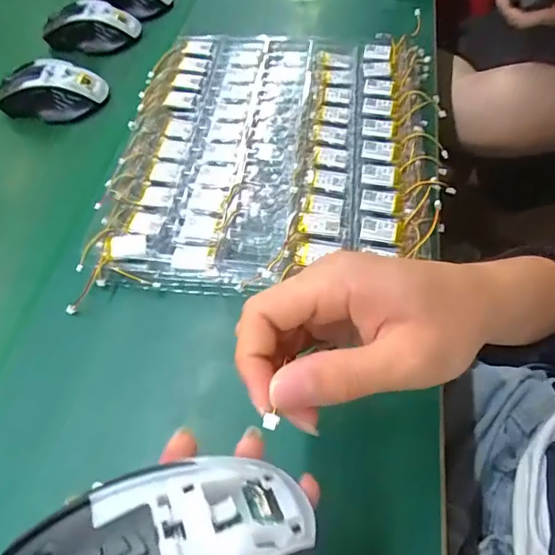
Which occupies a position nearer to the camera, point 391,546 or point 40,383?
point 391,546

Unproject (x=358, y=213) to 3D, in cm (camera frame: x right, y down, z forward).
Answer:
(6.3, -5.0, 36.8)

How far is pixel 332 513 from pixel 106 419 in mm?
166

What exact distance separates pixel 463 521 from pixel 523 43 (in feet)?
1.857

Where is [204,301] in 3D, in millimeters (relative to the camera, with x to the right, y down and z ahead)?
(-56, 18, 362)

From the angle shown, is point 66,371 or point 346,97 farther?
point 346,97

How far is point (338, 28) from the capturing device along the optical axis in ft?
2.198

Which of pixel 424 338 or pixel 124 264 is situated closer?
pixel 424 338

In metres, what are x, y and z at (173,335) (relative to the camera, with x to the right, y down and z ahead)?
(-0.078, 0.043, 0.355)

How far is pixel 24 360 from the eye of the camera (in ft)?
1.170

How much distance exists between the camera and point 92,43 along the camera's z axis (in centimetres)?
56.3

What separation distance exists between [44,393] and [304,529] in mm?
242

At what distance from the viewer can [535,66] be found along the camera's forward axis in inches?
24.78

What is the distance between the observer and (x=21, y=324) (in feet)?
1.185

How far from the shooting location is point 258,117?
441 millimetres

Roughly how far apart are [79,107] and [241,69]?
176 mm

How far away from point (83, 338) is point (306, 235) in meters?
0.186

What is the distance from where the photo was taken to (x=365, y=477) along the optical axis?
0.307 meters

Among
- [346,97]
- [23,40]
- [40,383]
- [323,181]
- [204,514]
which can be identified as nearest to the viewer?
[204,514]

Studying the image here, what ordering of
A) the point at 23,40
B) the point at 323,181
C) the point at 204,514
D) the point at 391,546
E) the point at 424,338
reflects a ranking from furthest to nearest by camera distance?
1. the point at 23,40
2. the point at 323,181
3. the point at 391,546
4. the point at 424,338
5. the point at 204,514

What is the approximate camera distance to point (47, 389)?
349 mm

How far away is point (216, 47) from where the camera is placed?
49.9 centimetres

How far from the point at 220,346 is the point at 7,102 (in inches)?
14.45
